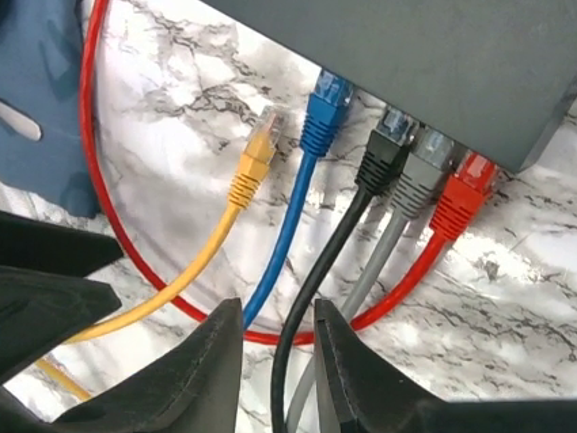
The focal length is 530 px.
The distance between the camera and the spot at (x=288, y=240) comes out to 22.1 centimeters.
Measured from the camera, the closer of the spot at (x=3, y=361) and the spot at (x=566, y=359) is the spot at (x=566, y=359).
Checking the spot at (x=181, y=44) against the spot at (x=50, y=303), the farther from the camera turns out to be the spot at (x=181, y=44).
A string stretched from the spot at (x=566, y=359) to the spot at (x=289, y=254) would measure 11.9 centimeters.
